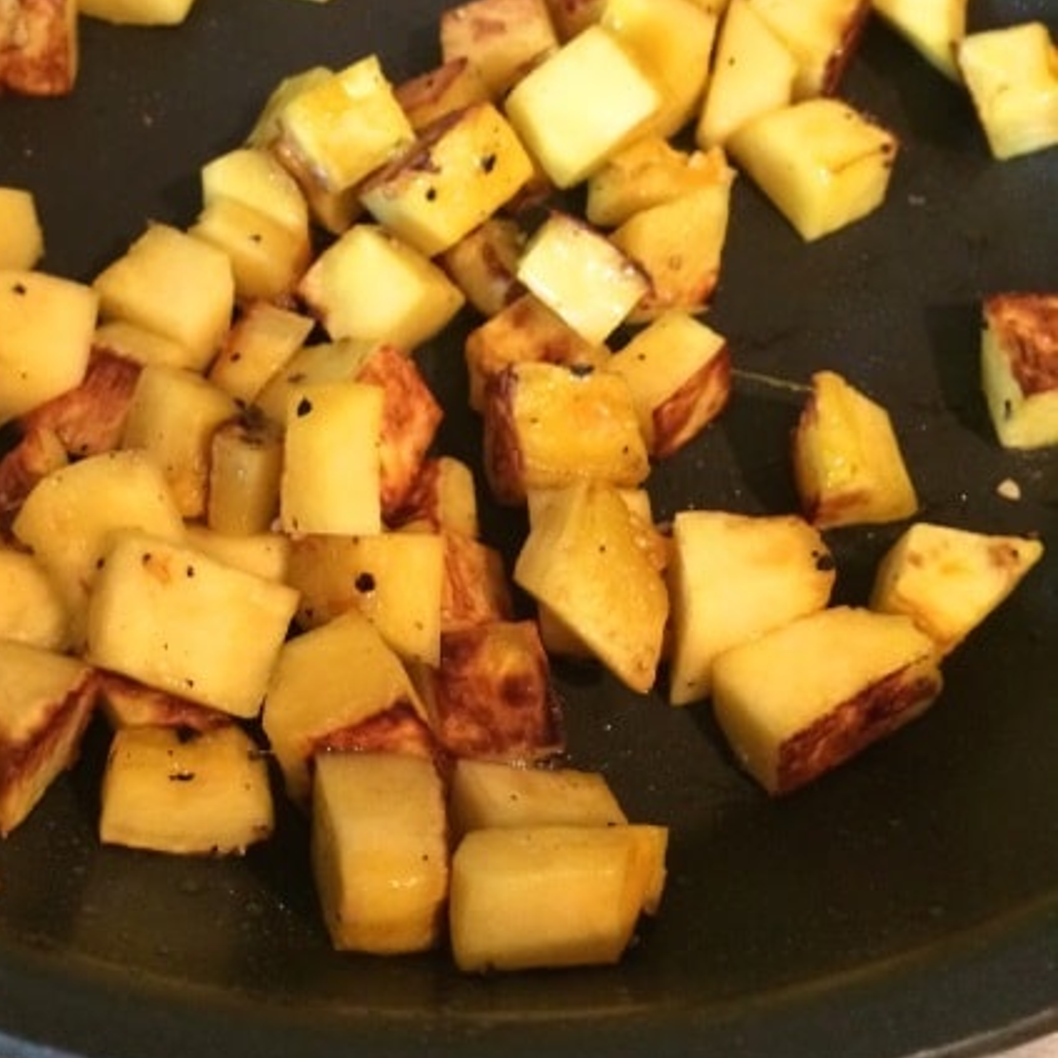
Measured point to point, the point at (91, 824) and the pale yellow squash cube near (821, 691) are 2.7 in apart.
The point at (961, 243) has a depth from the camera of 12.2 in.
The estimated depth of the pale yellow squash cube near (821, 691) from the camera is 10.4 in.
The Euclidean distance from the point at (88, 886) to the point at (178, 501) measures 1.7 in.
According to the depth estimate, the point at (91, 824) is 10.3 in from the camera.
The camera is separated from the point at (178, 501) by 11.1 in.
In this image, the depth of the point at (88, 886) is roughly 10.0 in.
